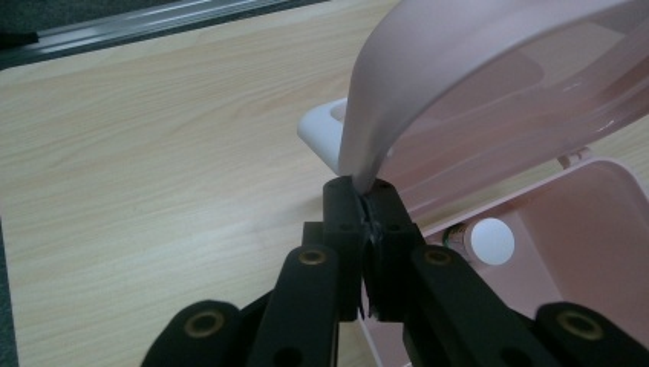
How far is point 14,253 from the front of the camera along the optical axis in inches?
11.70

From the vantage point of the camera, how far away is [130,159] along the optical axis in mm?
325

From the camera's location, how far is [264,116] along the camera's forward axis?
34.8 centimetres

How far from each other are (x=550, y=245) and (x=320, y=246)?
1.117 ft

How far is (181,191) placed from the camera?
1.061 ft

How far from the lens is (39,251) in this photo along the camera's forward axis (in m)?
0.30

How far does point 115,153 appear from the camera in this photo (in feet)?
1.07

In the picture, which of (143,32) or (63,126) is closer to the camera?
(63,126)

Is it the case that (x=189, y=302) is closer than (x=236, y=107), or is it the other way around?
(x=189, y=302)

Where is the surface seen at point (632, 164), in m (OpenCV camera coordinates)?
(0.353, -0.022, 0.377)

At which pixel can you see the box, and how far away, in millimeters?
[597, 230], 281 millimeters

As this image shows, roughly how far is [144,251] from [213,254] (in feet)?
0.21

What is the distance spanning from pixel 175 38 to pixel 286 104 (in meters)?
0.14

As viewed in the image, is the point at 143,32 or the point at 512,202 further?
the point at 143,32

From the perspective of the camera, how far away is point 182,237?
1.029 feet

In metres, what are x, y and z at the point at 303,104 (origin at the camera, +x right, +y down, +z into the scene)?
(-0.022, -0.085, 0.355)

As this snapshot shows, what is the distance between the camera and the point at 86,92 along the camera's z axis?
336 mm

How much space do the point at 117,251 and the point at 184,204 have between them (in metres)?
0.07
